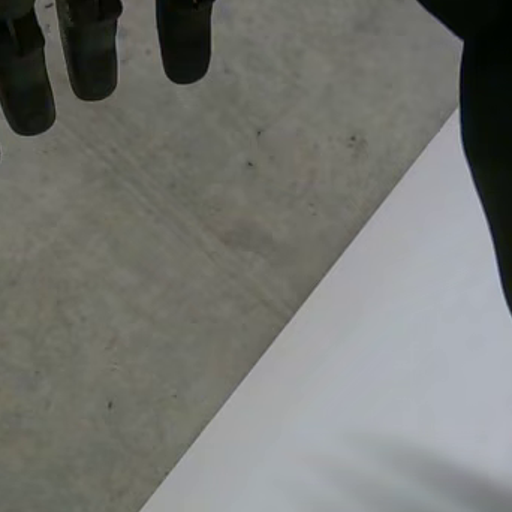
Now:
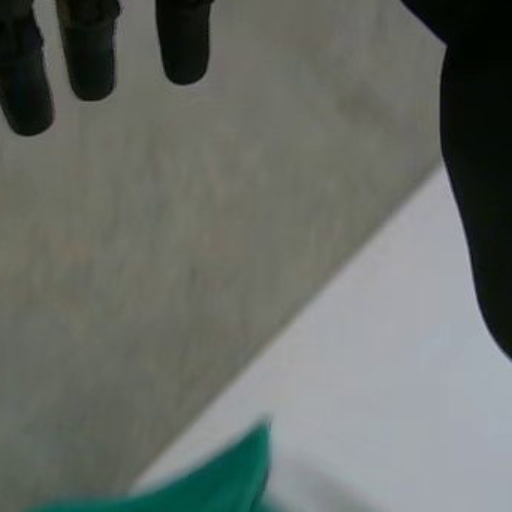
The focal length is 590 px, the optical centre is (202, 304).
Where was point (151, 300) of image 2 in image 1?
[75, 430]
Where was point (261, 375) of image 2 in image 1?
[172, 486]
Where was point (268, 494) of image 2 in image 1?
out of view
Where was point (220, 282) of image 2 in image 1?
[134, 406]
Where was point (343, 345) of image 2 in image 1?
[222, 464]
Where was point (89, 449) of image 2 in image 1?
out of view
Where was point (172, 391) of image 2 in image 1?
[103, 504]
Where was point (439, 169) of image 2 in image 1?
[322, 280]
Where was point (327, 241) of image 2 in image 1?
[227, 357]
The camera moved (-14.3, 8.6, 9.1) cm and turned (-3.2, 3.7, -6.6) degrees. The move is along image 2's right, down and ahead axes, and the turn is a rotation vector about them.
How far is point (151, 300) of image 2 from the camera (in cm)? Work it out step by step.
Same point in image 1: (75, 430)
Lens distortion: small
With the camera's turn undone = (75, 430) rotated by (3.2, -3.7, 6.6) degrees = (24, 380)
Parallax in x = 24 - 151 = -127 px
Pixels from centre = 24 - 202 = -178 px
Depth = (focal length * move right - pixels from centre * move ahead) / parallax = (590 * (-14.3) - (-178) * 9.1) / (-127) = (-8437 - (-1619.8)) / (-127) = -6817.2 / (-127) = 53.7 cm
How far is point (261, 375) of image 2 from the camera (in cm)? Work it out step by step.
Same point in image 1: (172, 486)
Lens distortion: small
With the camera's turn undone = (172, 486) rotated by (3.2, -3.7, 6.6) degrees = (116, 445)
Parallax in x = 116 - 261 = -145 px
Pixels from centre = 116 - 202 = -86 px
Depth = (focal length * move right - pixels from centre * move ahead) / parallax = (590 * (-14.3) - (-86) * 9.1) / (-145) = (-8437 - (-782.6)) / (-145) = -7654.4 / (-145) = 52.8 cm
